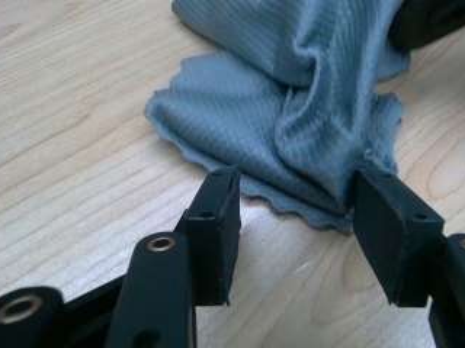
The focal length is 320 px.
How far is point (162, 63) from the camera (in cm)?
16.4
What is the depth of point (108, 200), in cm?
12.0
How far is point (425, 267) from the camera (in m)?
0.07
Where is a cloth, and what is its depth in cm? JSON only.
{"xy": [271, 108], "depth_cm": 12.4}
